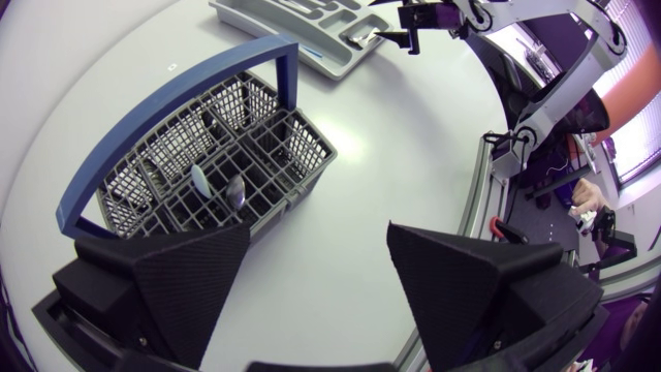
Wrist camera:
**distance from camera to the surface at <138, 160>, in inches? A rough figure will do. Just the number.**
7

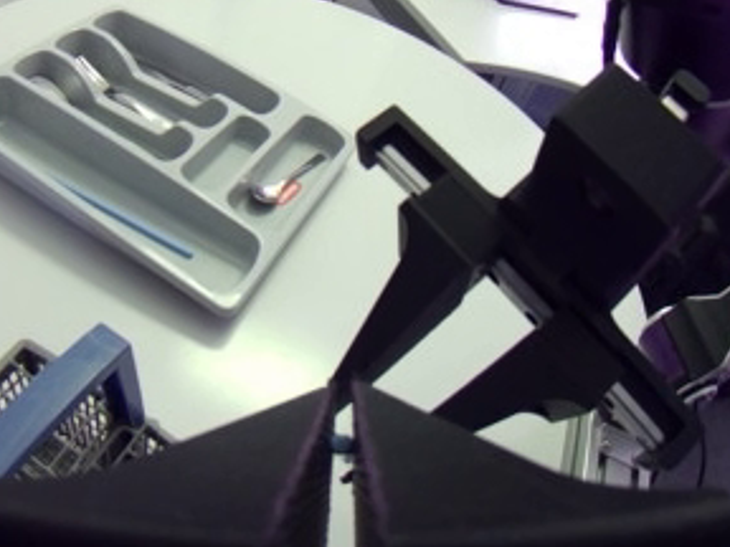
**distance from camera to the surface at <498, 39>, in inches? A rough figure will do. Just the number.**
42

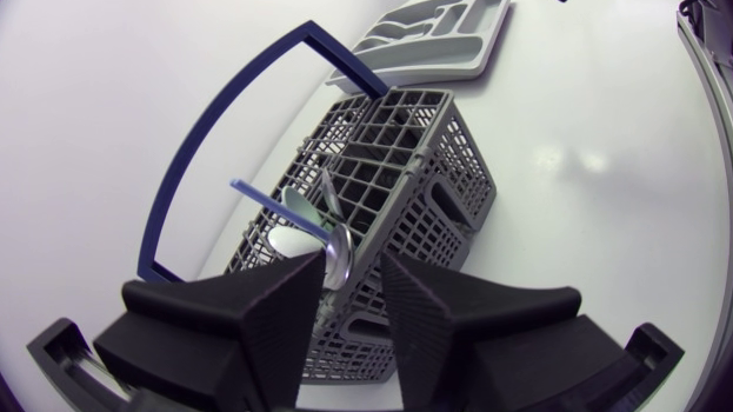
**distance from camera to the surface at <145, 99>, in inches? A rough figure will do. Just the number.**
18

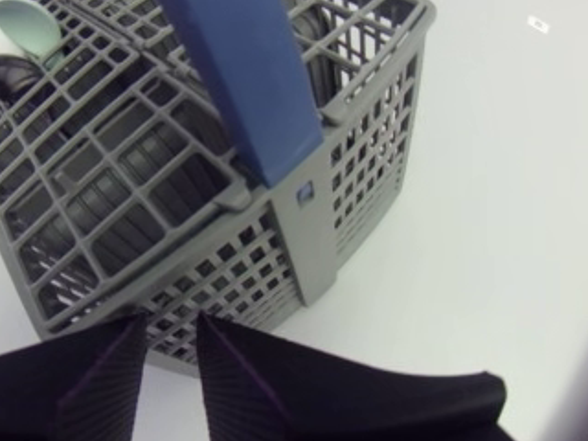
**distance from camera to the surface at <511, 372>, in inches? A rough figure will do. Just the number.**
7

